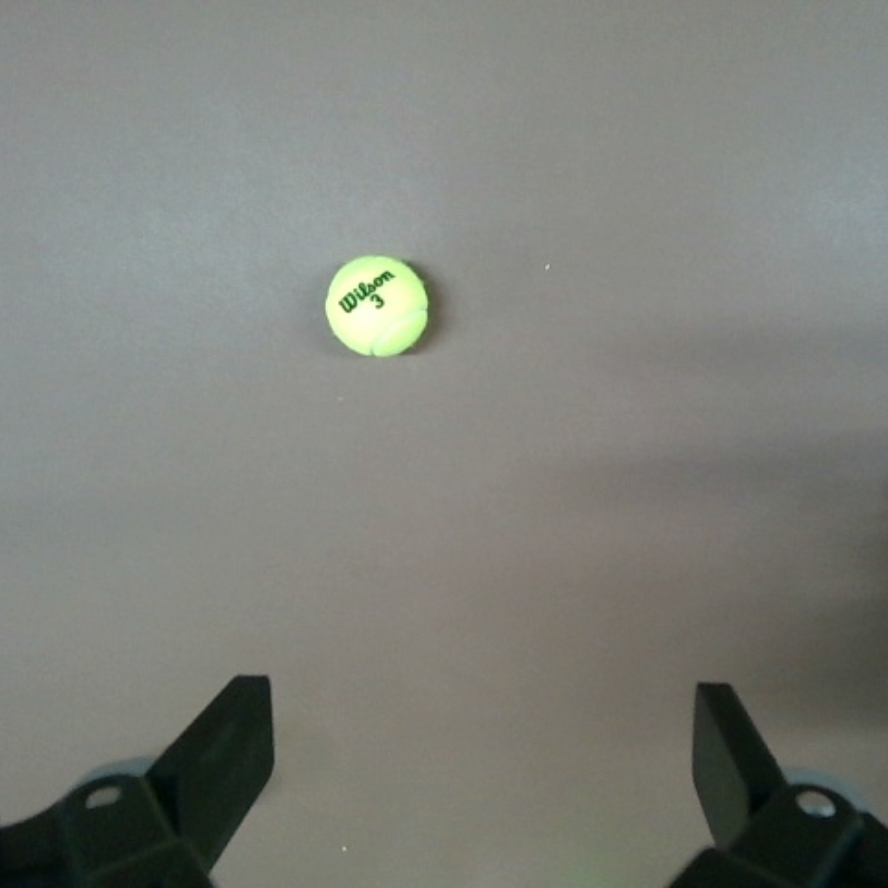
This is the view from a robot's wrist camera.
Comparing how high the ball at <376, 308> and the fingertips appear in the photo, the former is higher.
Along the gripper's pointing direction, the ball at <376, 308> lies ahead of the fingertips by 12.4 in.
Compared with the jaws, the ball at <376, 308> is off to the left.
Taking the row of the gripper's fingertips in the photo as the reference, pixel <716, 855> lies below it.
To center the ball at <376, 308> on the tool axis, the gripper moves 3.5 in to the left and 5.1 in up.
